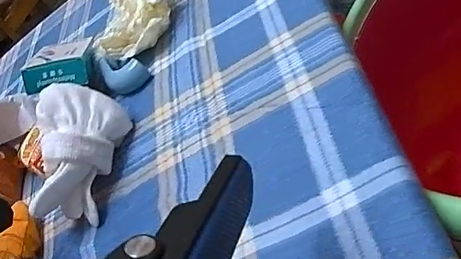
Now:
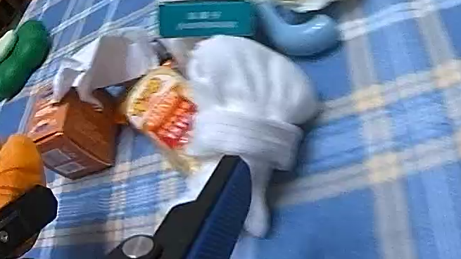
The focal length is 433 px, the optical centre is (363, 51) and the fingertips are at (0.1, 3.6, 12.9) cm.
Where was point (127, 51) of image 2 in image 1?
[18, 112]
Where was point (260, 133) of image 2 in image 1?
[76, 143]
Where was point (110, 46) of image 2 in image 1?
[4, 110]
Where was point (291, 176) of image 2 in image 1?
[114, 179]
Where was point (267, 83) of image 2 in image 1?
[85, 111]
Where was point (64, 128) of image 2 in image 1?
out of view
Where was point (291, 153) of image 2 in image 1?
[111, 161]
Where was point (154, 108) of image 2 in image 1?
[34, 148]
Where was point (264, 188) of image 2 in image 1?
[89, 186]
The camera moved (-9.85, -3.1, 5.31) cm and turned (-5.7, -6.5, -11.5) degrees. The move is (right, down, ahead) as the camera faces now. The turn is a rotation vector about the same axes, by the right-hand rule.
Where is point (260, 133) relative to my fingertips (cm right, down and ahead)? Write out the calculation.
Same point in image 1: (76, 143)
Lens distortion: too large to triangulate
Depth by eye ≈ 16.1 cm
Right of the camera ≈ -4.0 cm
Down from the camera ≈ 3.2 cm
From the fingertips = (right, down, depth) - fingertips = (-4.0, 3.2, 16.1) - (0.1, 3.6, 12.9) = (-4.1, -0.4, 3.2) cm
If I closed now, would that point be between the fingertips? no
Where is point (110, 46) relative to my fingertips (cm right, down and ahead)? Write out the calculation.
Same point in image 1: (4, 110)
Lens distortion: too large to triangulate
Depth by eye ≈ 21.8 cm
Right of the camera ≈ -14.5 cm
Down from the camera ≈ -0.3 cm
From the fingertips = (right, down, depth) - fingertips = (-14.5, -0.3, 21.8) - (0.1, 3.6, 12.9) = (-14.6, -3.9, 8.9) cm
If I closed now, would that point be between the fingertips? no
